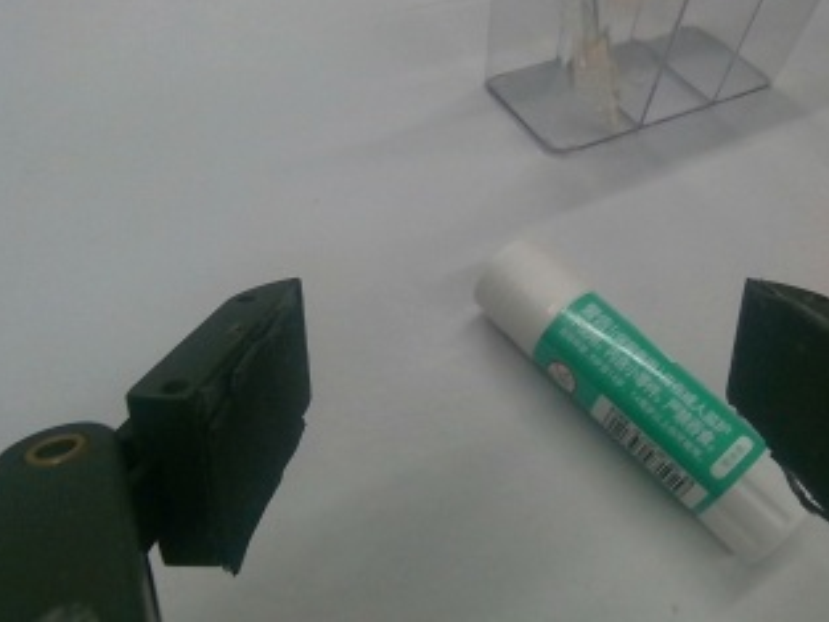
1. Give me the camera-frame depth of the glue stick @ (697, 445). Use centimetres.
around 13.3 centimetres
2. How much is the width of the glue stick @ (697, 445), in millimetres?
around 24 millimetres
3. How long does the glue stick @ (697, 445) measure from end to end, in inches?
around 3.8 inches
